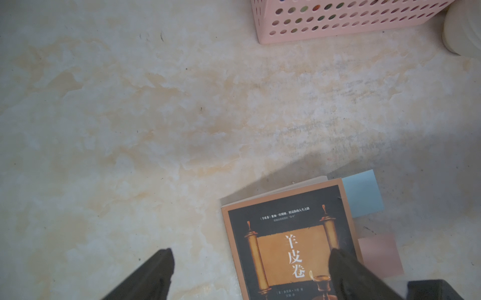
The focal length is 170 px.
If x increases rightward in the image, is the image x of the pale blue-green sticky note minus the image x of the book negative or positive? Positive
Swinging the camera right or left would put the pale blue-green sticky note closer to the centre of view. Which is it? Right
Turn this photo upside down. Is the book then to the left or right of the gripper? Left
